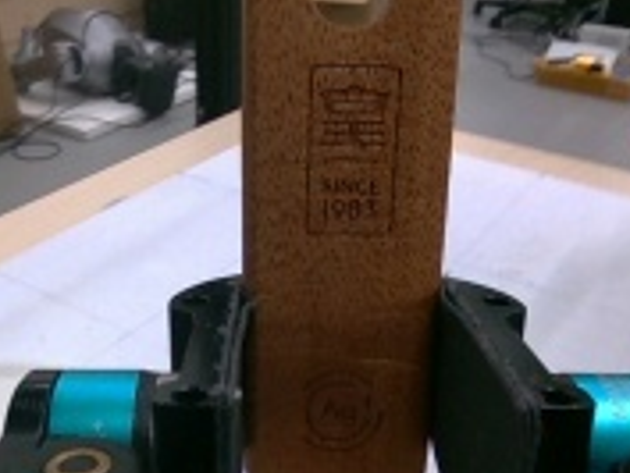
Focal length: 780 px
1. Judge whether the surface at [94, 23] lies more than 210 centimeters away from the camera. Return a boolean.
True
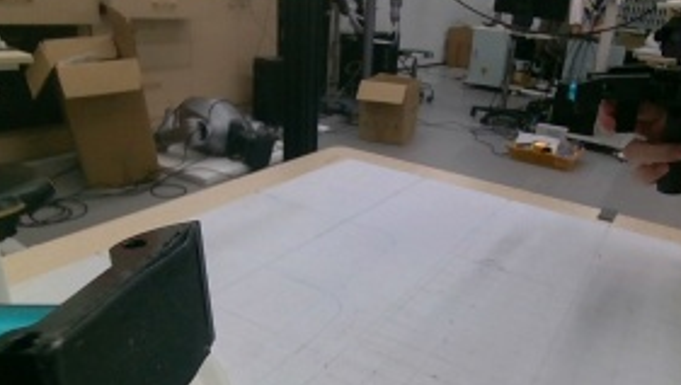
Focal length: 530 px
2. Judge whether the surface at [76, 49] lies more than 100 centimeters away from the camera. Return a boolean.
True
